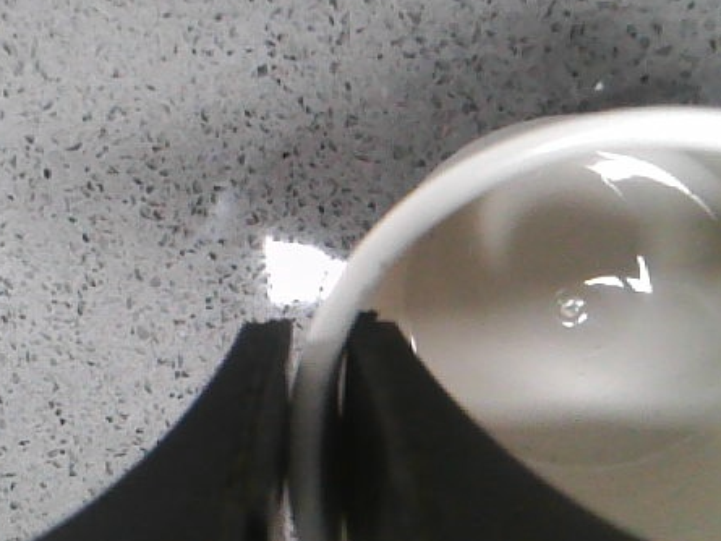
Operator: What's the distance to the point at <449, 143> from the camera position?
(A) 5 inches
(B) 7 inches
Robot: (B)
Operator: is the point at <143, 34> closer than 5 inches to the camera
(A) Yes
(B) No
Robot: (B)
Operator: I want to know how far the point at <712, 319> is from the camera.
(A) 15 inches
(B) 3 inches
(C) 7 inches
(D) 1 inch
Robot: (C)
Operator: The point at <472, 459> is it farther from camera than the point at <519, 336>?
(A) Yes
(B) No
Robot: (B)
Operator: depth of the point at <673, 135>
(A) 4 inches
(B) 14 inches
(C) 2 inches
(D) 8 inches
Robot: (A)
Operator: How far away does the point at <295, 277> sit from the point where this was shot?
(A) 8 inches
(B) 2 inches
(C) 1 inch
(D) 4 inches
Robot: (A)
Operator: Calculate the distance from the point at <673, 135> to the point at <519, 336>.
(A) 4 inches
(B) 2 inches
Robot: (A)
